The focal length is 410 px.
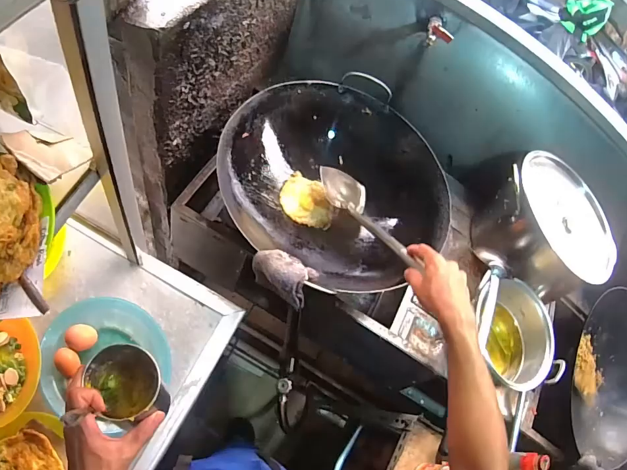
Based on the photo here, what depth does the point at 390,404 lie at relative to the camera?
1258 mm

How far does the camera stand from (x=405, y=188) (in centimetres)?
85.7

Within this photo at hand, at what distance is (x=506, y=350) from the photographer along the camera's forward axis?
2.591 ft

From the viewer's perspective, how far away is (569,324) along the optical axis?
37.68 inches

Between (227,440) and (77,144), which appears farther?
(227,440)

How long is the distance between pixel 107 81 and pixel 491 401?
51.4 centimetres

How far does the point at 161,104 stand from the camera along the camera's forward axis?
58.0 centimetres

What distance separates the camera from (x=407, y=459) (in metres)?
0.683

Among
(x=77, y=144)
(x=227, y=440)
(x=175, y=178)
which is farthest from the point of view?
(x=227, y=440)

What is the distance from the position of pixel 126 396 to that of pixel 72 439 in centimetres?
11.3

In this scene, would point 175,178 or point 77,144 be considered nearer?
point 77,144

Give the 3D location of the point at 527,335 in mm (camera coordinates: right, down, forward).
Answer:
(469, 191, 767)

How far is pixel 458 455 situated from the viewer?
1.303 feet

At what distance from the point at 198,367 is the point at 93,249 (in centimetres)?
28.1

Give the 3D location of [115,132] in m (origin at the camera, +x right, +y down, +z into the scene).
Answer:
(-0.191, -0.109, 0.361)

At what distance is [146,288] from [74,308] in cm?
13.3

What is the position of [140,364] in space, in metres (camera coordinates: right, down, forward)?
(-0.220, 0.165, 0.467)

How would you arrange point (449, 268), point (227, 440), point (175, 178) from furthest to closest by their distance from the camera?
point (227, 440) → point (175, 178) → point (449, 268)

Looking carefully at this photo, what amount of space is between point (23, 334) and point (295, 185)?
0.605 m

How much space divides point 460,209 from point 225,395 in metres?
0.961

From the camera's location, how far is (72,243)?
63.2 centimetres

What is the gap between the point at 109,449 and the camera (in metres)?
0.336
